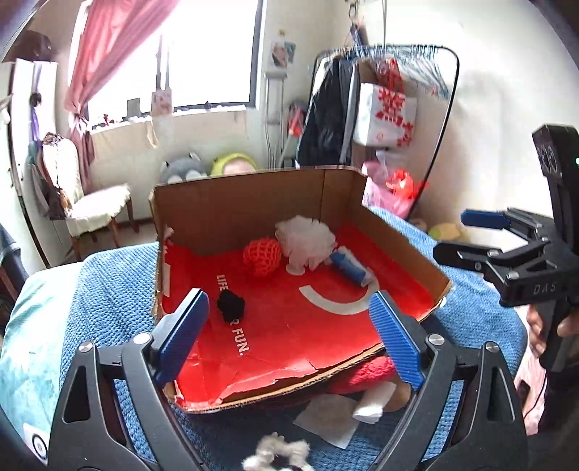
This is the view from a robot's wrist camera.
check: width of the black pom-pom < 2 in? (Y/N)

Y.

